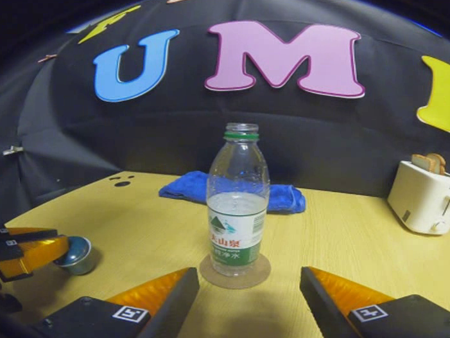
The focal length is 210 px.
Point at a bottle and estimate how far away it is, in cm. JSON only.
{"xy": [238, 186], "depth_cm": 17.5}
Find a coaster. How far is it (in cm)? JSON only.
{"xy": [238, 282], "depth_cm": 21.7}
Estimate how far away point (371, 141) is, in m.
0.410
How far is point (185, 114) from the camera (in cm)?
46.1
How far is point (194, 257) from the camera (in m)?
0.256
